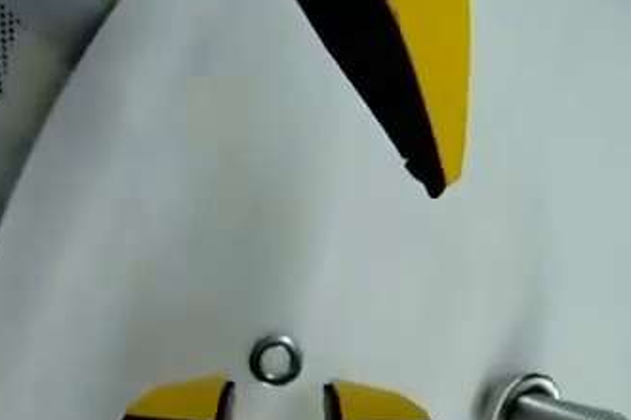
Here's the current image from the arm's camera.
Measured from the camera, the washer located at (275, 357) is 14 cm away.
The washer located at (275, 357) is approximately 2 cm in width.
